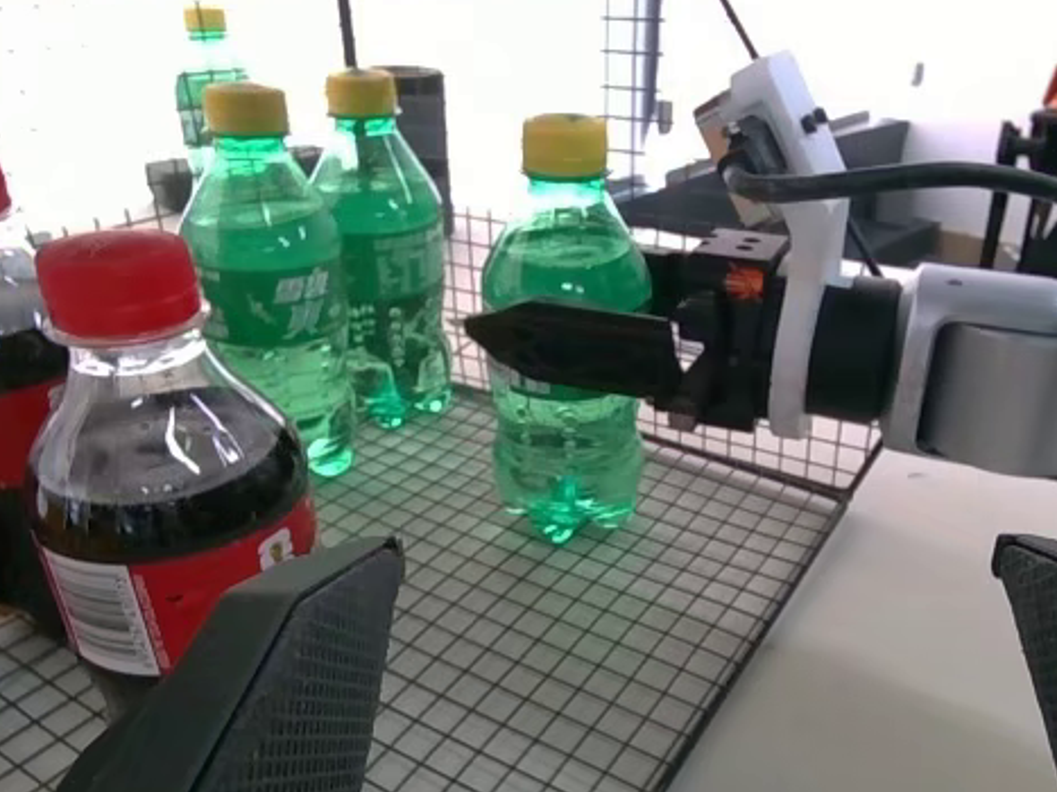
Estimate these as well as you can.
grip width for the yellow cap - 0.03 metres
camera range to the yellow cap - 0.28 metres
